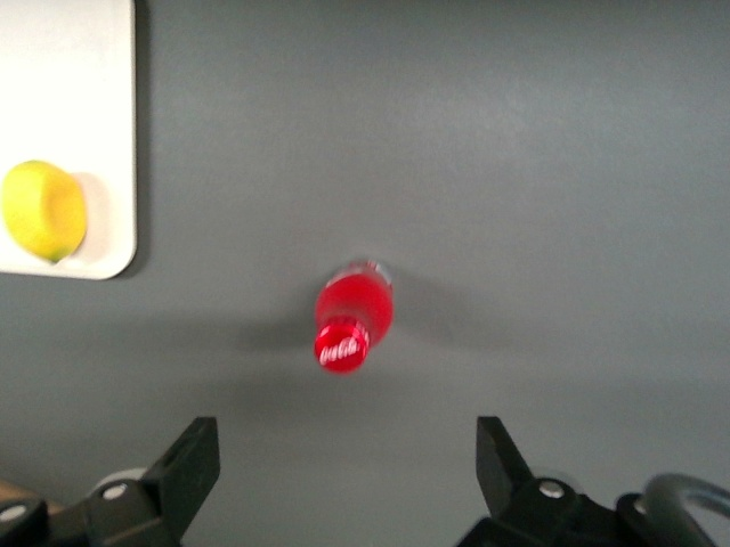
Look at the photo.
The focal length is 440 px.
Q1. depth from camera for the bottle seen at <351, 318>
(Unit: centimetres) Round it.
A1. 23 centimetres

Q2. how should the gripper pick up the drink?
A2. close the fingers gently around its sides

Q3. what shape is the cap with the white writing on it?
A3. round

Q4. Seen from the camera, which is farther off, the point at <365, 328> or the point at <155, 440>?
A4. The point at <155, 440>

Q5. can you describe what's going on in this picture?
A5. a small red coca-cola bottle stands on a plain grey surface, seen from above. off to the upper left, a yellow lemon sits on a white board or tray. black gripper fingers poke in from the two bottom corners.

